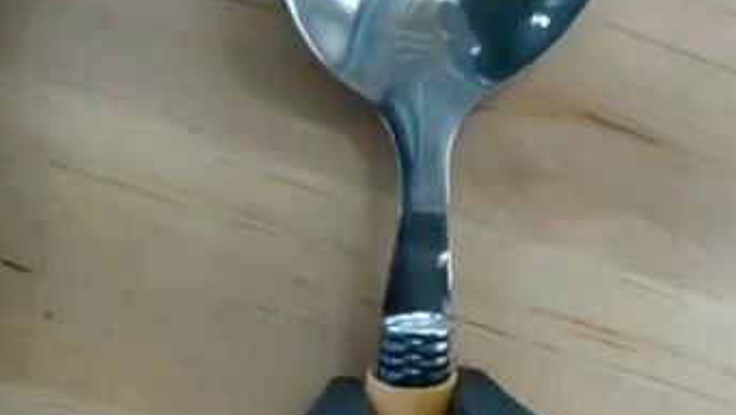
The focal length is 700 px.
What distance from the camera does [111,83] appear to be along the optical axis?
0.285ft

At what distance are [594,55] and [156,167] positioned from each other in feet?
0.189

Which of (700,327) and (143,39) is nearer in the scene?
(143,39)

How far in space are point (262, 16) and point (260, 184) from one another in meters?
0.021

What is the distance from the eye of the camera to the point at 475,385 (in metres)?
0.098

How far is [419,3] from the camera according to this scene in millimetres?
85

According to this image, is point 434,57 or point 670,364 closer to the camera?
point 434,57

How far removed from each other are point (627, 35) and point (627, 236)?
2.7 cm

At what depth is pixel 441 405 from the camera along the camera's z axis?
0.095m

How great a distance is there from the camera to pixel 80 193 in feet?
0.298

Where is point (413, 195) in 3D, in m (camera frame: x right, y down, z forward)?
(0.006, -0.001, 0.090)

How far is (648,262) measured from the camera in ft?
0.339

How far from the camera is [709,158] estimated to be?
9.9cm

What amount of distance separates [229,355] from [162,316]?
0.44 inches

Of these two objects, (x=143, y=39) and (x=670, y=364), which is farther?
(x=670, y=364)

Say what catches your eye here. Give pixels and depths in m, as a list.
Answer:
- spoon [417, 241]: 0.091 m

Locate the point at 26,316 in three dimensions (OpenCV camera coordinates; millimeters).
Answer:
(-48, 15, 95)

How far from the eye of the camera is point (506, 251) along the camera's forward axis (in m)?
0.100
